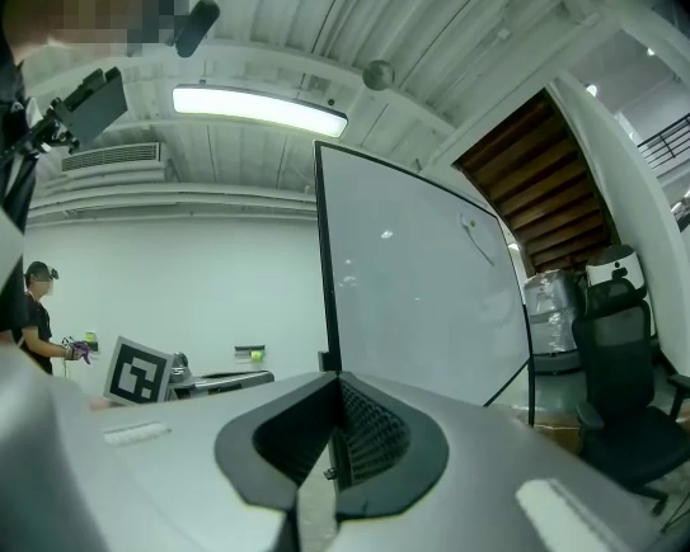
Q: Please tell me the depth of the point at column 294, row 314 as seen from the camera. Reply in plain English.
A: The point at column 294, row 314 sits 6.6 feet from the camera.
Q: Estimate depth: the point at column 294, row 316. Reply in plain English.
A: The distance from the camera to the point at column 294, row 316 is 6.6 feet.
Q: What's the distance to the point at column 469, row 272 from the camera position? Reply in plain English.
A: Relative to the camera, the point at column 469, row 272 sits at a depth of 2.1 feet.
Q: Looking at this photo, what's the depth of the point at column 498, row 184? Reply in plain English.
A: The depth of the point at column 498, row 184 is 5.6 feet.
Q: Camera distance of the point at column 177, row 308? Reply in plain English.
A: The estimated depth of the point at column 177, row 308 from the camera is 5.1 feet.
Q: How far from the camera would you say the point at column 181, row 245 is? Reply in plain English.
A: By my estimate, the point at column 181, row 245 is 5.6 feet from the camera.
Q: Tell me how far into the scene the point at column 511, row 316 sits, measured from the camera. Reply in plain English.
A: Relative to the camera, the point at column 511, row 316 sits at a depth of 2.5 feet.
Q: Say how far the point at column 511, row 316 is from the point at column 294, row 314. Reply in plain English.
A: Taking depth into account, the point at column 511, row 316 and the point at column 294, row 314 are 6.1 feet apart.
